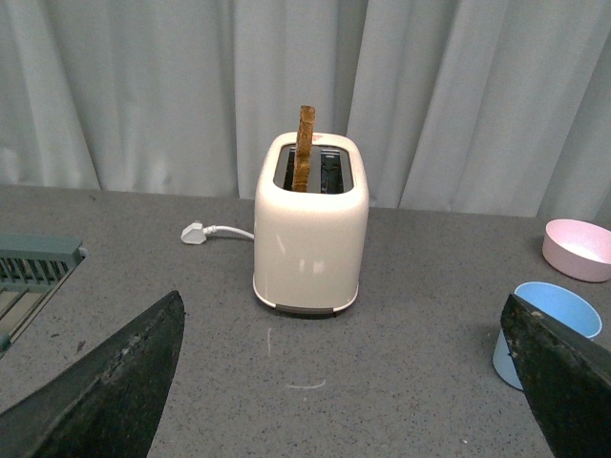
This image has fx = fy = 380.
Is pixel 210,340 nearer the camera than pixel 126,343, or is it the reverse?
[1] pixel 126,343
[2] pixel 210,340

1

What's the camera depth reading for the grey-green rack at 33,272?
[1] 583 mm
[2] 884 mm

1

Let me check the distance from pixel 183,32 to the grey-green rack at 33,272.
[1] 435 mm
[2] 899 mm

1

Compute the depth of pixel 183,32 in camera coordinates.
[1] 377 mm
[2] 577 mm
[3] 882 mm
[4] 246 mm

2

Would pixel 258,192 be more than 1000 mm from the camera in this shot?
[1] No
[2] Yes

1

